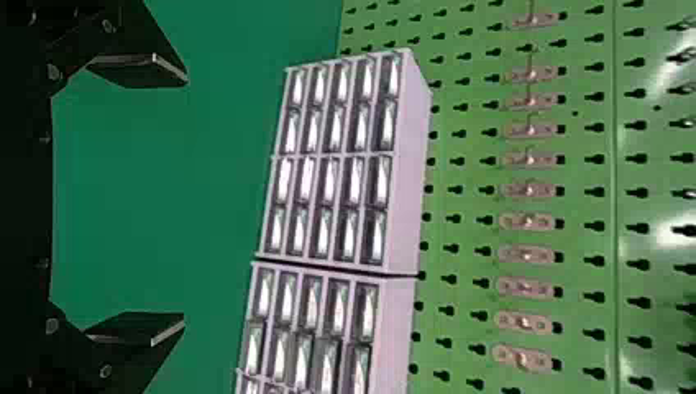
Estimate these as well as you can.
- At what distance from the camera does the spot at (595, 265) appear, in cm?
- Estimated at 50.5 centimetres.
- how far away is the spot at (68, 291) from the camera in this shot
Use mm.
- It's 348 millimetres away.
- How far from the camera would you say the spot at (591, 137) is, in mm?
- The spot at (591, 137) sits about 525 millimetres away.
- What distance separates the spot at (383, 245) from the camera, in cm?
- Close to 47.5 centimetres.
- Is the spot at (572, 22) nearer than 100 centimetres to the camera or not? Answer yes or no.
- yes
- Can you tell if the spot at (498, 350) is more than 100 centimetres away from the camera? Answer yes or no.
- no
